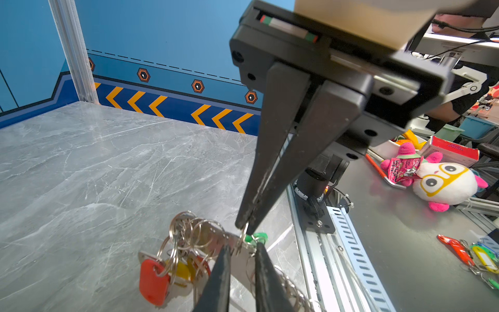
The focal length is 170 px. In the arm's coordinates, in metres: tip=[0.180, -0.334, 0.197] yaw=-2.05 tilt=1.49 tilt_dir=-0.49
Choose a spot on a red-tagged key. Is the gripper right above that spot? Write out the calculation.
Red-tagged key: at (158, 286)
Spot straight below the gripper: (241, 253)
Offset right in the image ≈ -0.051 m
Offset up in the image ≈ 0.006 m, ignoring height (the point only appears below the landing spot because of the viewpoint)
Image right, in the arm's axes = (cos(yaw), sin(yaw)) = (cos(-2.05), sin(-2.05)) = (-0.461, -0.887)
Image up, in the arm's axes = (-sin(yaw), cos(yaw)) = (0.887, -0.461)
Move = offset right * image right + offset up * image up = -0.051 * (-0.461, -0.887) + 0.006 * (0.887, -0.461) = (0.029, 0.042) m
New position = tip + move = (0.180, -0.334) + (0.029, 0.042) = (0.209, -0.292) m
Length of the move = sqrt(0.029^2 + 0.042^2) = 0.051 m
Lined up (within 0.02 m)? 0.051 >= 0.02, so no
